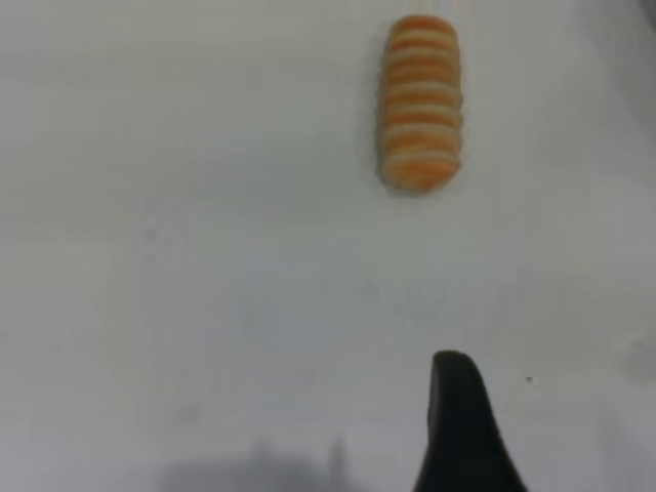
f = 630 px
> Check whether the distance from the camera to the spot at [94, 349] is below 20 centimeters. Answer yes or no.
no
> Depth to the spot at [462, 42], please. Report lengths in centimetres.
about 54.3 centimeters
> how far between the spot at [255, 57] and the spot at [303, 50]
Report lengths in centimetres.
about 4.1 centimeters
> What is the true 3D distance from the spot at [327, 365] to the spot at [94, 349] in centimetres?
about 16.4 centimeters
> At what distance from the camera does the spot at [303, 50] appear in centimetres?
about 52.8 centimeters
